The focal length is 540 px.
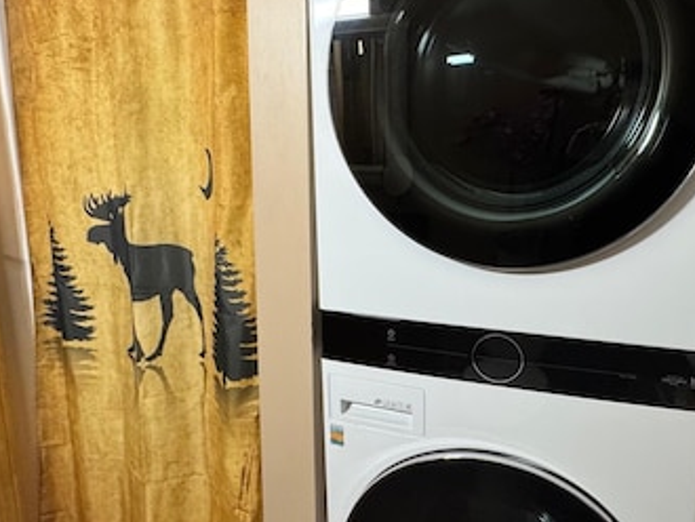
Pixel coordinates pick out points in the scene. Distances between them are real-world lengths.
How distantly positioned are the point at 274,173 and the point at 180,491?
0.91 metres

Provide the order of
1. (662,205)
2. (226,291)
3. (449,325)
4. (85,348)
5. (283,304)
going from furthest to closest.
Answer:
(85,348), (226,291), (283,304), (449,325), (662,205)

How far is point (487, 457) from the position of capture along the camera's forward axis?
2.89 ft

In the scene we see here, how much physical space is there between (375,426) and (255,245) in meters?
0.41

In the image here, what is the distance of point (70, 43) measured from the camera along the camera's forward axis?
4.50ft

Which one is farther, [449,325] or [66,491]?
[66,491]

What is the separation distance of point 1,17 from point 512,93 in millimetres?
1354

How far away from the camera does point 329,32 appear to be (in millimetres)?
891

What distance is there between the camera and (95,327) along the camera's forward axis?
4.90 ft

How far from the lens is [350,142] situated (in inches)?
35.5

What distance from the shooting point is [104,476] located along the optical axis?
1562 mm

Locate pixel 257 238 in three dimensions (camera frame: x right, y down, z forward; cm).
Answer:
(-16, -4, 106)

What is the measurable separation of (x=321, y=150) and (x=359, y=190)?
10 cm

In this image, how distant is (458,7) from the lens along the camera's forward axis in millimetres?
785

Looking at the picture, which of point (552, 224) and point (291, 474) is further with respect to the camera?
point (291, 474)

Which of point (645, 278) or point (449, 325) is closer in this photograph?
point (645, 278)

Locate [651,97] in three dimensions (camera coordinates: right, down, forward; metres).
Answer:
(0.42, -0.22, 0.68)

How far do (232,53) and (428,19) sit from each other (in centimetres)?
51

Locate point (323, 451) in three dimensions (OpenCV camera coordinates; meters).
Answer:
(-0.04, 0.38, 1.09)

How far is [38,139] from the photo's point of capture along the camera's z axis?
4.80ft

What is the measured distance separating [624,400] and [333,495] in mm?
574

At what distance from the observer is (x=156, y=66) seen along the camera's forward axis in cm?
129

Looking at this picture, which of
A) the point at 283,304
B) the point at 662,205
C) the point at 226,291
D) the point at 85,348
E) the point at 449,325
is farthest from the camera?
the point at 85,348
